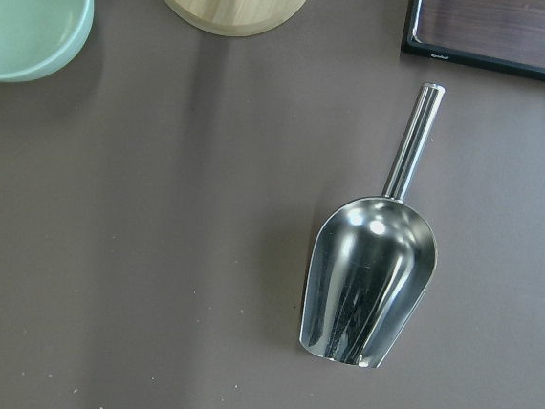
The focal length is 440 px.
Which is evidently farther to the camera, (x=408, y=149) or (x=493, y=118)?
(x=493, y=118)

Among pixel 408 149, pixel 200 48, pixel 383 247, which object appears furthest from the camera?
pixel 200 48

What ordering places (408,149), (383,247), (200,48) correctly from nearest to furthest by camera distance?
(408,149), (383,247), (200,48)

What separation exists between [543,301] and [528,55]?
21.9 centimetres

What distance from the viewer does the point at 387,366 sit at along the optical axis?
1.253 feet

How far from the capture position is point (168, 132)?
1.260ft

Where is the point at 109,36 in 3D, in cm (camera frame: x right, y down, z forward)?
(-14.1, -14.5, 38.6)

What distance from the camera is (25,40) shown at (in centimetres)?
37.7

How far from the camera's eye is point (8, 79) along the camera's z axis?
331 millimetres

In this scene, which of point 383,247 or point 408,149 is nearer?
point 408,149

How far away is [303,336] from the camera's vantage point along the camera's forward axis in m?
0.361

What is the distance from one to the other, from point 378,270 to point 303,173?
10.4cm

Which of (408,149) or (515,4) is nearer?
(408,149)

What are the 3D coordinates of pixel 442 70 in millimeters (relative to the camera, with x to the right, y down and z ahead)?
(152, -121, 395)

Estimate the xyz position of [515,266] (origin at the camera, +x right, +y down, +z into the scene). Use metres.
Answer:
(0.217, 0.055, 0.389)

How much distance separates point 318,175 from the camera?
0.387 m

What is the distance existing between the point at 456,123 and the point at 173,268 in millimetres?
280

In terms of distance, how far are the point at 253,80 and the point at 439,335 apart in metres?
0.277

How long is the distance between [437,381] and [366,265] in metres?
0.125

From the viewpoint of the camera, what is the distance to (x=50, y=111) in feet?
1.251

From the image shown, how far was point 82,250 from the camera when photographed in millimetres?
377

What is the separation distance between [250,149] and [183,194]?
7.0cm

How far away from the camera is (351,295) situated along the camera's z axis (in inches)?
14.37
